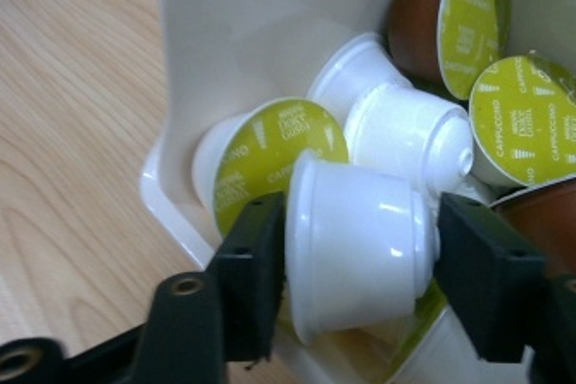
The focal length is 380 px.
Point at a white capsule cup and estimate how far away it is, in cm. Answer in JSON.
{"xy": [409, 138], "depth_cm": 12.1}
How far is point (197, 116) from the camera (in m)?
0.112
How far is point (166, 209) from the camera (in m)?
0.108
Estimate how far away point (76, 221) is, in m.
0.153
